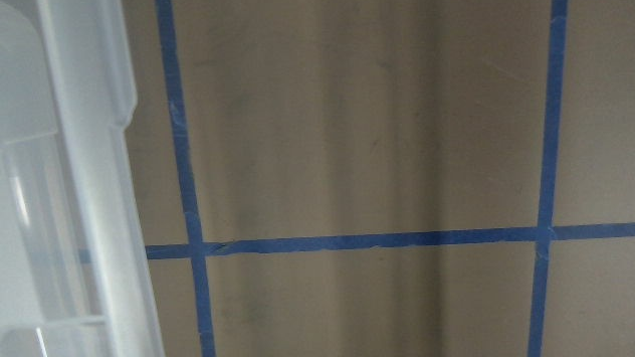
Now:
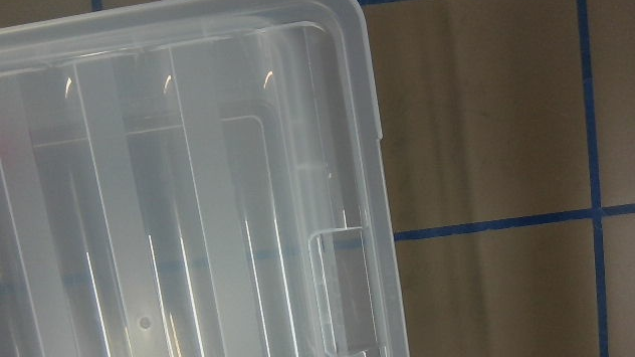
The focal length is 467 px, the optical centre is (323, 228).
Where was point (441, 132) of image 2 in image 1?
[309, 88]
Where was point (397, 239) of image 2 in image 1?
[232, 253]
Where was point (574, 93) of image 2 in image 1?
[533, 39]
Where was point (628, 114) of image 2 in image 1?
[616, 82]
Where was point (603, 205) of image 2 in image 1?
[555, 223]
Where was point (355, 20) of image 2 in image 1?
out of view
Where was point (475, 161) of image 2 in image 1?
[362, 140]
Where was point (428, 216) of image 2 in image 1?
[284, 221]
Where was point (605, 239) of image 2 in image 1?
[550, 274]
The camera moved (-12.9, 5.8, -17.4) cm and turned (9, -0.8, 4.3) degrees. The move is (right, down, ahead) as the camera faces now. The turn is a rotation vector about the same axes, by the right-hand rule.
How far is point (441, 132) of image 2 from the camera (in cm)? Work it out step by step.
Match in image 1: (309, 88)
Lens distortion: small
Corrected for the turn = (309, 88) rotated by (-9, 0.8, -4.3) degrees = (308, 166)
Parallax in x = 308 - 441 = -133 px
Pixels from centre = 308 - 323 = -15 px
Depth = (focal length * move right - pixels from centre * move ahead) / parallax = (467 * (-12.9) - (-15) * (-17.4)) / (-133) = (-6024.3 - 261) / (-133) = -6285.3 / (-133) = 47.3 cm
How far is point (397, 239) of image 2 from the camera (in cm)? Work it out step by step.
Match in image 1: (232, 253)
Lens distortion: small
Corrected for the turn = (232, 253) rotated by (-9, 0.8, -4.3) degrees = (242, 334)
Parallax in x = 242 - 397 = -155 px
Pixels from centre = 242 - 323 = -81 px
Depth = (focal length * move right - pixels from centre * move ahead) / parallax = (467 * (-12.9) - (-81) * (-17.4)) / (-155) = (-6024.3 - 1409.4) / (-155) = -7433.7 / (-155) = 48.0 cm
